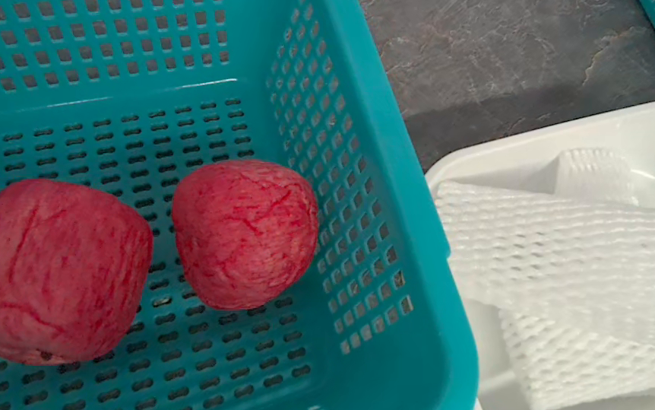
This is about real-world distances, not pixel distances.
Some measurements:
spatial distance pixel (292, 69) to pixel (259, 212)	3.7 inches
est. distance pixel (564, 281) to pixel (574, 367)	1.8 inches
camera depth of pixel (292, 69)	11.4 inches
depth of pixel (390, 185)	8.4 inches
